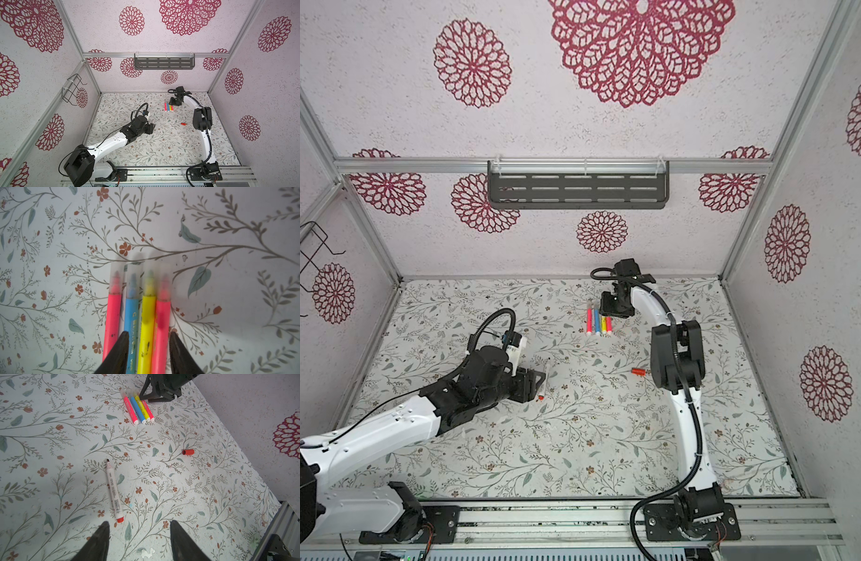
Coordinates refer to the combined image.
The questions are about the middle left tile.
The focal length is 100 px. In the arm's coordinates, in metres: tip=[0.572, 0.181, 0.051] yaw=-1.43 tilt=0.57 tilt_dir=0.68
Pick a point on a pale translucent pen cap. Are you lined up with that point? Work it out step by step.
Pale translucent pen cap: pixel (116, 277)
Spot straight below the gripper: (152, 329)
Offset right in the image ~ -0.044 m
Offset up in the image ~ 0.051 m
Image right, in the arm's axes = (cos(yaw), sin(yaw)) = (cos(-1.43), sin(-1.43)) = (0.140, -0.990)
Image up, in the arm's axes = (-sin(yaw), cos(yaw)) = (0.990, 0.140)
Move = offset right * image right + offset up * image up = -0.044 * (0.140, -0.990) + 0.051 * (0.990, 0.140) = (0.044, 0.051) m
Target = tip + move = (0.572, 0.181) + (0.044, 0.051) = (0.616, 0.232) m
Distance to move = sqrt(0.044**2 + 0.051**2) = 0.067 m
Lined up (within 0.02 m)? 0.067 >= 0.02, so no
